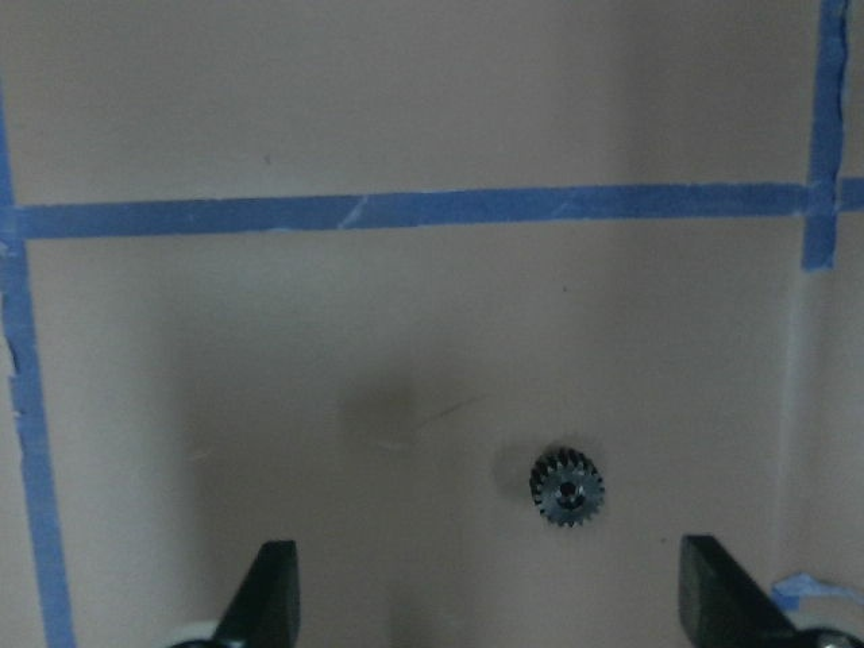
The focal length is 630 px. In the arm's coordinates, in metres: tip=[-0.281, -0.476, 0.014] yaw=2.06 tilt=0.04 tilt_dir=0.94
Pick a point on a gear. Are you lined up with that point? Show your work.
Gear: at (564, 486)
Going straight down, the gripper lands at: (472, 486)
Offset right in the picture: about 0.029 m
Offset up in the picture: about 0.001 m
Picture right, in the arm's axes = (cos(yaw), sin(yaw)) = (cos(2.06), sin(2.06)) = (-0.470, 0.883)
Picture up, in the arm's axes = (-sin(yaw), cos(yaw)) = (-0.883, -0.470)
Move = offset right * picture right + offset up * picture up = 0.029 * (-0.470, 0.883) + 0.001 * (-0.883, -0.470) = (-0.015, 0.025) m
Goal = tip + move = (-0.281, -0.476) + (-0.015, 0.025) = (-0.296, -0.451) m
Distance to move = sqrt((-0.015)^2 + 0.025^2) = 0.029 m
Lined up (within 0.02 m)? 0.029 >= 0.02, so no
